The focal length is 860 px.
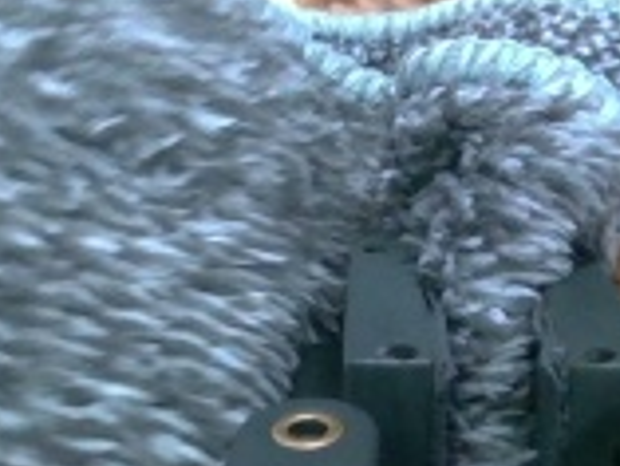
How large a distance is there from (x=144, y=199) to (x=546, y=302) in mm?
60

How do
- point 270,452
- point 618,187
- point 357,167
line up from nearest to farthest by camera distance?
point 270,452
point 618,187
point 357,167

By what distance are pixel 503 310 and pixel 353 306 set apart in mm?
17

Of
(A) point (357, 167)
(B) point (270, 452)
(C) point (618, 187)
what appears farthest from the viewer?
(A) point (357, 167)

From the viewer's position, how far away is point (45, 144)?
12.8 centimetres

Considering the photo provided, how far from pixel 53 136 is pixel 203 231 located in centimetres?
2.6

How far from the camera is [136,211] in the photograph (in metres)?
0.125

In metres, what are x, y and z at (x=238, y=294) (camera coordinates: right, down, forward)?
(-0.009, 0.009, 0.119)

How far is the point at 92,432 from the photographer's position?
0.359ft

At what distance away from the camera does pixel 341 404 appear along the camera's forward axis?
80 mm

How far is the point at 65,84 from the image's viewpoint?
13.1 cm

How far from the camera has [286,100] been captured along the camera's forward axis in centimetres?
13.2

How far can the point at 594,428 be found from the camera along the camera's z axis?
0.080 m

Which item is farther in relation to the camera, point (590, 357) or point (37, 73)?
point (37, 73)

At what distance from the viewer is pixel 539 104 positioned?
0.345ft

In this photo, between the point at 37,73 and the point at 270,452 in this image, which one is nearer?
the point at 270,452

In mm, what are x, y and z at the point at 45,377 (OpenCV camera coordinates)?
(-34, 19, 113)

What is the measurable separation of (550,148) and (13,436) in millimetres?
76

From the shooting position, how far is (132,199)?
12.5cm

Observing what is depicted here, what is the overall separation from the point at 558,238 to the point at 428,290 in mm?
17

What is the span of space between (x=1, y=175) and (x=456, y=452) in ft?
0.245

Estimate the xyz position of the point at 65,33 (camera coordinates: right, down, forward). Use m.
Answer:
(-0.035, -0.029, 0.134)
